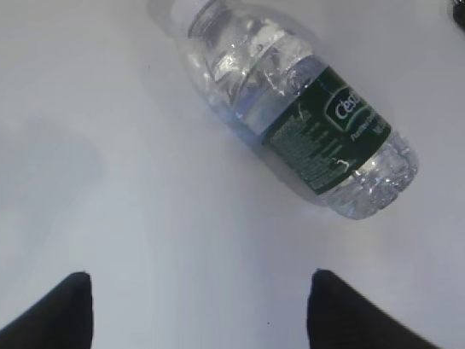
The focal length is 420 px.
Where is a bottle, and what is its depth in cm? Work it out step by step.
Pixel: (252, 67)
Opposite edges: (252, 131), (324, 62)
Apparent size = sqrt((324 - 252)^2 + (131 - 62)^2) = 100 px
Real size ≈ 5.7 cm
Depth = focal length * real size / apparent size = 420 * 5.7 / 100 = 23.9 cm
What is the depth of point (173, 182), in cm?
29.0
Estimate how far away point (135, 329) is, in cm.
28.8
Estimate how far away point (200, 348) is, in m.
0.290
